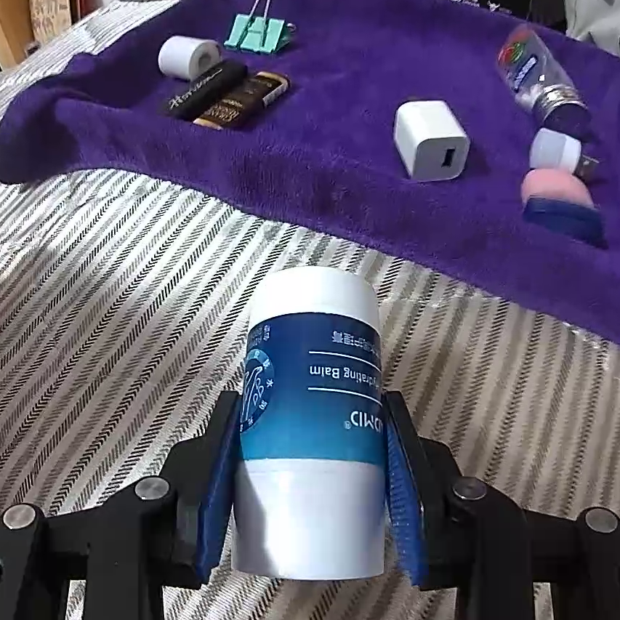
If you index the photo as a matrix with rows counted from the top, does the teal binder clip @ (x=254, y=33) sit in an earlier row than the blue-and-white balm bottle @ (x=310, y=473)? yes
Comparing closeness to the camera, which of these claims is a mistake: the teal binder clip @ (x=254, y=33) is nearer or the blue-and-white balm bottle @ (x=310, y=473) is nearer? the teal binder clip is nearer
